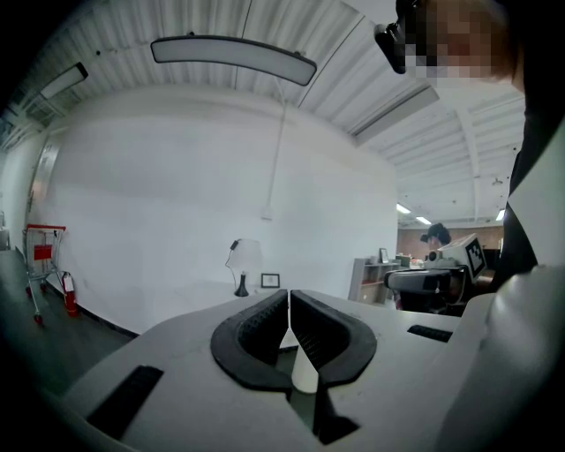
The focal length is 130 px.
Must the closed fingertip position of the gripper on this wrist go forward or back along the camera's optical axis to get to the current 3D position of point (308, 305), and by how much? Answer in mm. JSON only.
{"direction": "back", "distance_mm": 21}

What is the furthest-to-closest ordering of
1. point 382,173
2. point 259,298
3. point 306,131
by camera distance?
point 382,173 > point 306,131 > point 259,298

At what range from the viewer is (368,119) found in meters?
1.10

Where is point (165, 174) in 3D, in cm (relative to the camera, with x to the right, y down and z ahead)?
(-93.7, -40.5, 80.6)

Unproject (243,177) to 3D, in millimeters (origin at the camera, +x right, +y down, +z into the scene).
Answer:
(-325, -376, 991)

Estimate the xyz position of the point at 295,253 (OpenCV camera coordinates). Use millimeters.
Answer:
(90, 236, 1095)

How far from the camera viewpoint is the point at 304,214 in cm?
113.3

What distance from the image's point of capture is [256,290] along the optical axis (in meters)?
0.90

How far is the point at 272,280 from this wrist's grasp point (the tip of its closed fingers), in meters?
0.98

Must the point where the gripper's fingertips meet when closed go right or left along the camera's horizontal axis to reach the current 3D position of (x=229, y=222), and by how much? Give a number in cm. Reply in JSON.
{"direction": "left", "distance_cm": 41.4}

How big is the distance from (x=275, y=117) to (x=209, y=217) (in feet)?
3.64

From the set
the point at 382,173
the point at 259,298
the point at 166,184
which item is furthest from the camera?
the point at 382,173

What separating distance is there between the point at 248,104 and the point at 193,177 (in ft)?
2.94

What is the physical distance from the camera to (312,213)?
1157mm

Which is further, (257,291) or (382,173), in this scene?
(382,173)

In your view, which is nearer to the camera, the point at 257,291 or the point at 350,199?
the point at 257,291

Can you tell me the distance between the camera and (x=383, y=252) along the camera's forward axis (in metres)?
1.39

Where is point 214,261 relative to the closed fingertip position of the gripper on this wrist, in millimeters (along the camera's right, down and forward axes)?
(-521, 214, 791)

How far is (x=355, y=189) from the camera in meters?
1.33

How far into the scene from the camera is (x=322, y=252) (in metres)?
1.17

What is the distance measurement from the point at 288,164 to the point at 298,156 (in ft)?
0.47

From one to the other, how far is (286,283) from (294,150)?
1.18m

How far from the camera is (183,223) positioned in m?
0.84

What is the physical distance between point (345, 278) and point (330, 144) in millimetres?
1420

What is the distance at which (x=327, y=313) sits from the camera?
0.238ft

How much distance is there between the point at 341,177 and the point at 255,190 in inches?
34.63

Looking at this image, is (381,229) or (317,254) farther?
(381,229)
